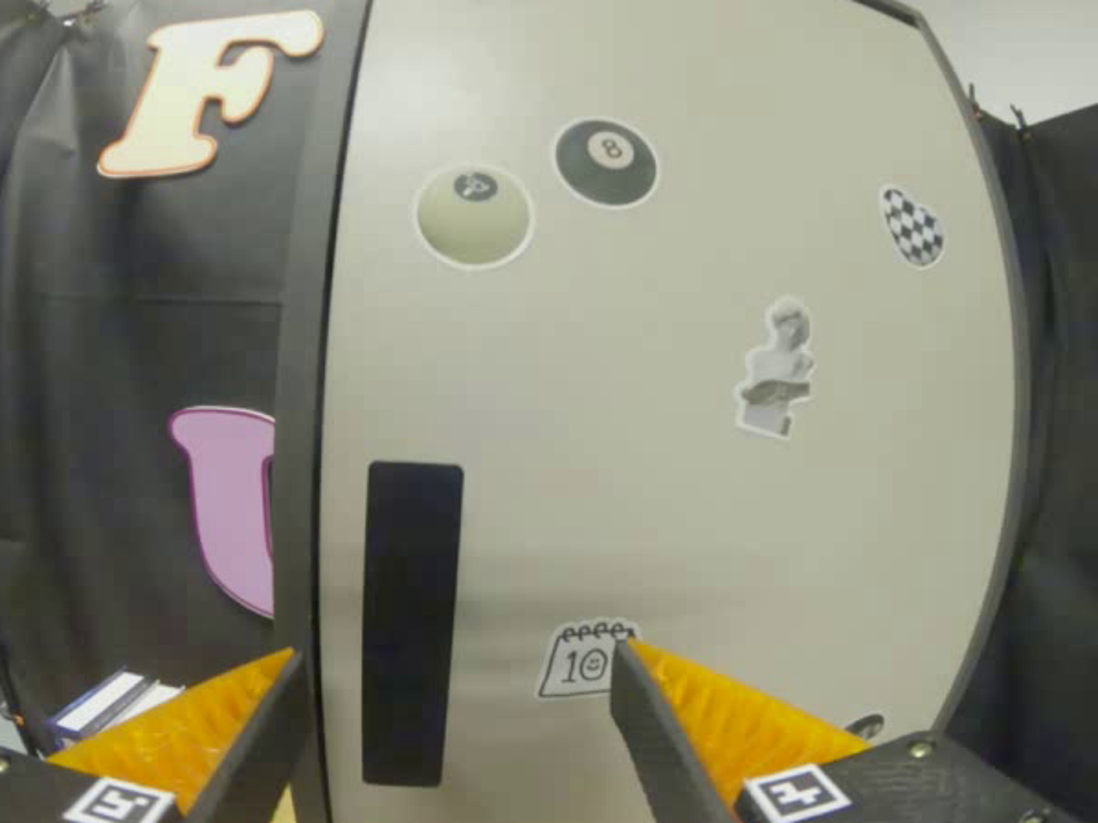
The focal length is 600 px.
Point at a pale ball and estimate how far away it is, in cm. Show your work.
Position in the image: (474, 215)
Endpoints: (415, 217), (531, 217)
Size in the image = 531 - 415 = 116 px
Real size ≈ 4.4 cm
Distance from the camera = focal length × real size / size in the image = 600 × 4.4 / 116 = 22.8 cm
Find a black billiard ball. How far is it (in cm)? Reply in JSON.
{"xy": [608, 162], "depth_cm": 22.4}
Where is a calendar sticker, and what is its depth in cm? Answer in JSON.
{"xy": [582, 658], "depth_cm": 21.9}
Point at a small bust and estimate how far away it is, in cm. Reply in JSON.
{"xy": [779, 368], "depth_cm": 23.0}
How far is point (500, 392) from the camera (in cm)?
21.8
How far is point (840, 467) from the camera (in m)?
0.234
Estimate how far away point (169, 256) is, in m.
0.681
